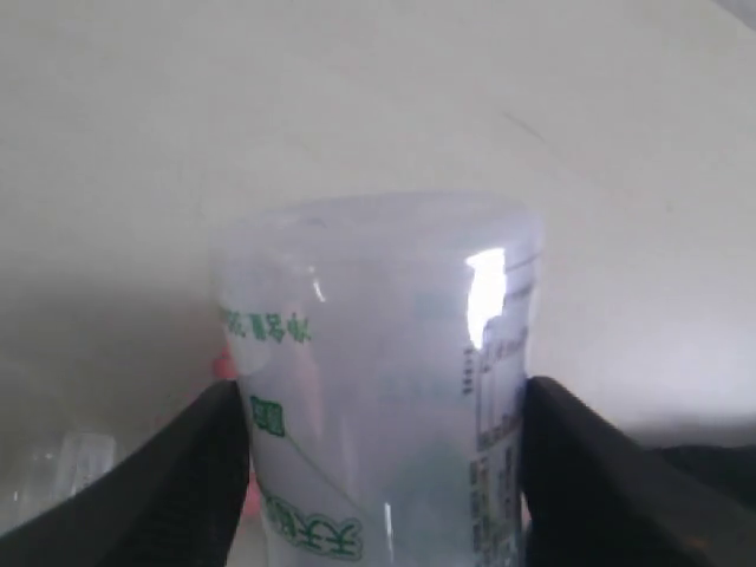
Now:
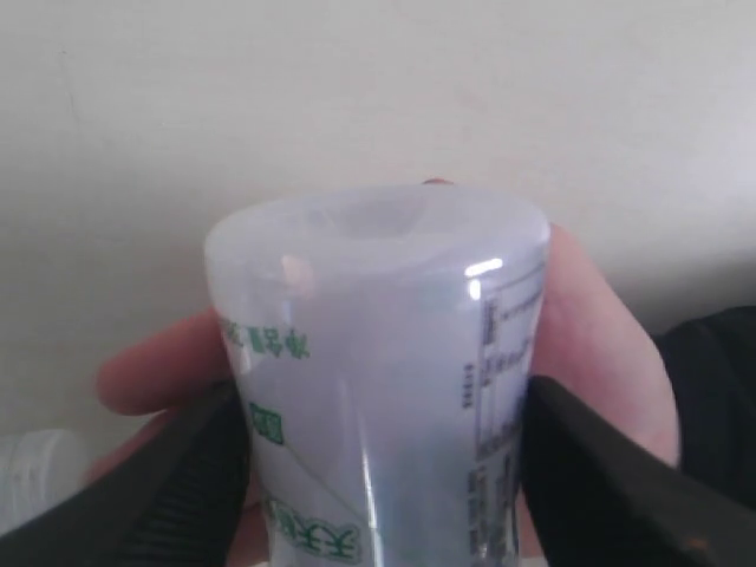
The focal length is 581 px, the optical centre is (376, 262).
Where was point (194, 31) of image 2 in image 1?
[291, 173]
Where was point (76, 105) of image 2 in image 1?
[196, 198]
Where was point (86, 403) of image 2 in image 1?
[113, 425]
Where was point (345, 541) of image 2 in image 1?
moved
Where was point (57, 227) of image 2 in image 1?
[148, 278]
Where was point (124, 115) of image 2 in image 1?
[226, 213]
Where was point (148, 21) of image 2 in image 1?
[264, 159]
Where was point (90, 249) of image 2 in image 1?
[165, 301]
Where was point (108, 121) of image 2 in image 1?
[213, 214]
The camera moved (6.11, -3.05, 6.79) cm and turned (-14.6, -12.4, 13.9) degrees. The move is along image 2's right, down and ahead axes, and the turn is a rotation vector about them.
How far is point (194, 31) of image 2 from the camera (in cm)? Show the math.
In image 1: (291, 173)
Lens distortion: small
With the camera's turn undone = (291, 173) rotated by (14.6, 12.4, -13.9) degrees = (377, 24)
Shift in x = 377 - 194 = 183 px
Pixels from centre = 377 - 376 = 1 px
Depth = (focal length * move right - pixels from centre * move ahead) / shift = (581 * 6.11 - 1 * 6.79) / 183 = (3549.91 - 6.79) / 183 = 3543.12 / 183 = 19.4 cm
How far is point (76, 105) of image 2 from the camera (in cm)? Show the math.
In image 1: (196, 198)
Lens distortion: small
With the camera's turn undone = (196, 198) rotated by (14.6, 12.4, -13.9) degrees = (293, 80)
Shift in x = 293 - 76 = 217 px
Pixels from centre = 293 - 376 = -83 px
Depth = (focal length * move right - pixels from centre * move ahead) / shift = (581 * 6.11 - (-83) * 6.79) / 217 = (3549.91 - (-563.57)) / 217 = 4113.48 / 217 = 19.0 cm
